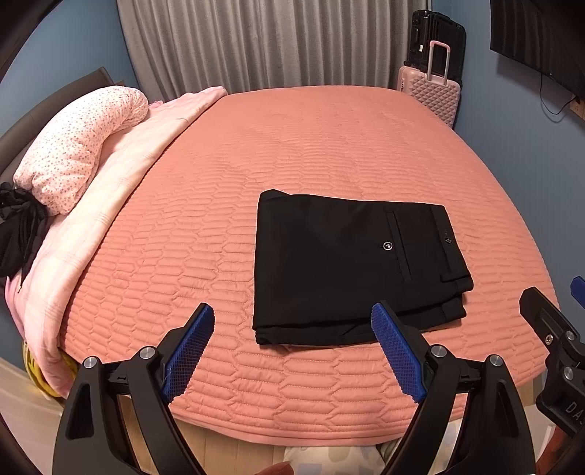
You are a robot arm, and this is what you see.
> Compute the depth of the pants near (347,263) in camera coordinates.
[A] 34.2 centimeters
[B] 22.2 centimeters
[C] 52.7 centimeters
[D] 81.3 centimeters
A
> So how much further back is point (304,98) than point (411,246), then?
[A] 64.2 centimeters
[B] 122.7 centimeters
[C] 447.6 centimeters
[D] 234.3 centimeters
A
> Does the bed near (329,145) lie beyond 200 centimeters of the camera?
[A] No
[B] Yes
A
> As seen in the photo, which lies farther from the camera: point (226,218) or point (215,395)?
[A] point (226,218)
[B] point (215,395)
A
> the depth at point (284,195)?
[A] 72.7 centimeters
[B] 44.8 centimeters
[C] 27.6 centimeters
B
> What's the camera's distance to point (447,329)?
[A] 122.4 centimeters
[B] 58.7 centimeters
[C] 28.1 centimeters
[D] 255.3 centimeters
C
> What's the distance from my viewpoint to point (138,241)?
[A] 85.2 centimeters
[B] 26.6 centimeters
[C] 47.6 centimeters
C
